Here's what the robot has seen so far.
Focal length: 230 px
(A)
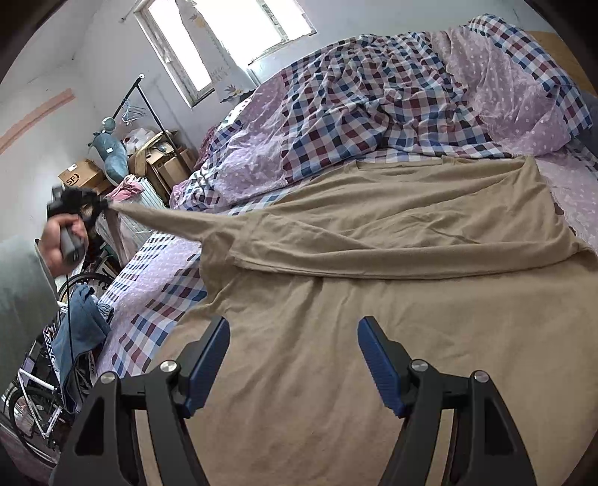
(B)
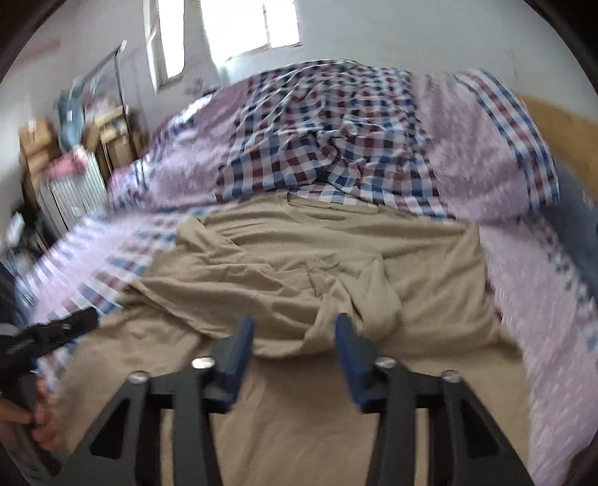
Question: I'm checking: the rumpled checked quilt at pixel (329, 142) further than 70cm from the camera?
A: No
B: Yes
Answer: A: No

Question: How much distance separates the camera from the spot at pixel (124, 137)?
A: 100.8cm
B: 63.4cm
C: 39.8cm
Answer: A: 100.8cm

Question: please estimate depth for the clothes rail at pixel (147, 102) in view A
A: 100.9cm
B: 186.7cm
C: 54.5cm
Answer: A: 100.9cm

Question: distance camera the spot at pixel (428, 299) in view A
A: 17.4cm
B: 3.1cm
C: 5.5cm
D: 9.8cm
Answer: A: 17.4cm

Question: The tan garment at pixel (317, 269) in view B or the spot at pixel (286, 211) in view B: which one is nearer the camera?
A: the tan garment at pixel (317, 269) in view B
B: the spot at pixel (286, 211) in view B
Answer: A: the tan garment at pixel (317, 269) in view B

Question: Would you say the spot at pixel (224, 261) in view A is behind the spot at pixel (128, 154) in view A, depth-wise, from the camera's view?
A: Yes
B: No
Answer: B: No

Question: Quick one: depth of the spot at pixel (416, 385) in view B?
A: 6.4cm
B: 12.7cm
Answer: A: 6.4cm

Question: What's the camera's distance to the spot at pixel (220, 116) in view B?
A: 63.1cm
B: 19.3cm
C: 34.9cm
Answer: A: 63.1cm

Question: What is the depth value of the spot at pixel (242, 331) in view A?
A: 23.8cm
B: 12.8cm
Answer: A: 23.8cm

